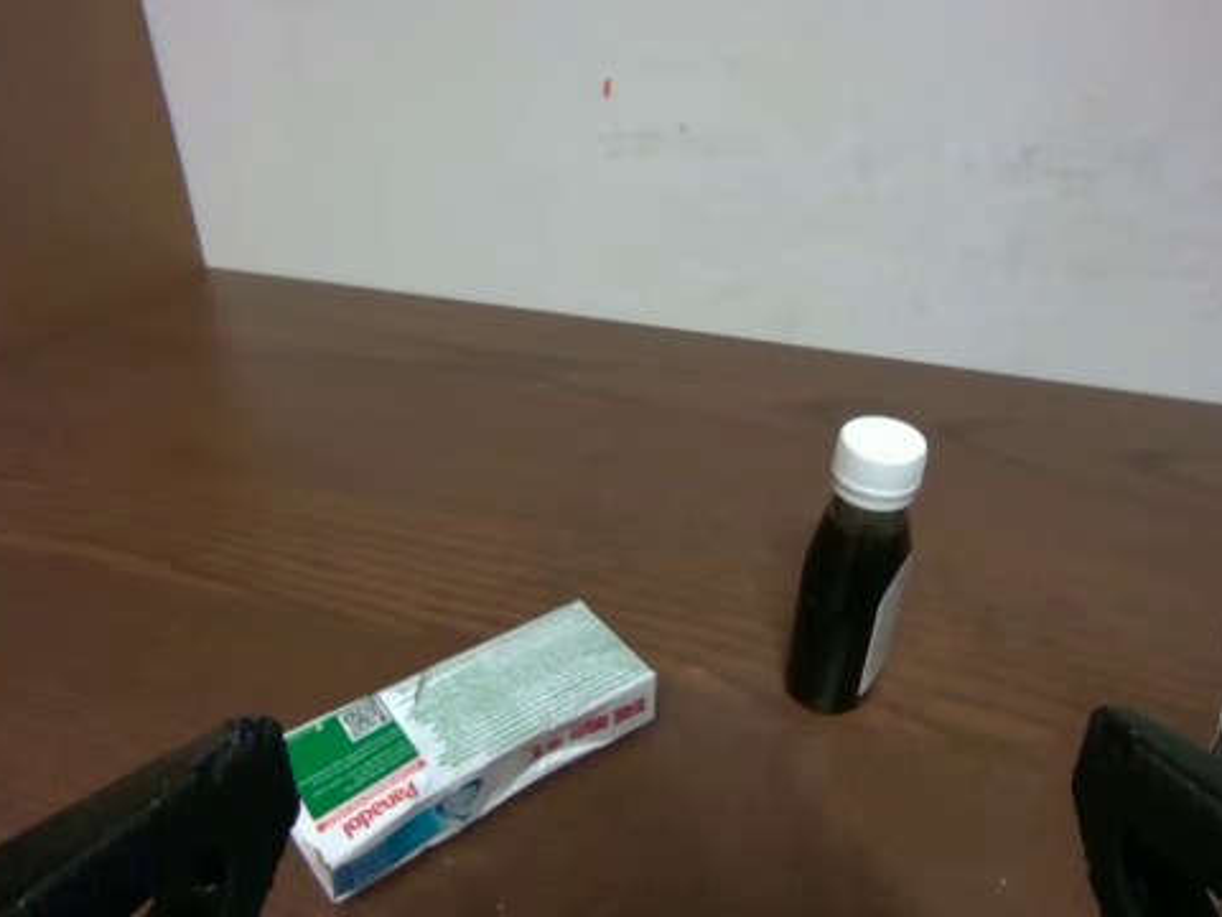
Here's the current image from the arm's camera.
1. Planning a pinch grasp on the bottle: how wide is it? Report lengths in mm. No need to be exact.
35
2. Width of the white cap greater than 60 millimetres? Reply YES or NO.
NO
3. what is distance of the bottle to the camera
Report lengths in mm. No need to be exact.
287
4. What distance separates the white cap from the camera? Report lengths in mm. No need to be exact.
272
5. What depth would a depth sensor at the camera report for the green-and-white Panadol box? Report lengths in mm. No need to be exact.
255
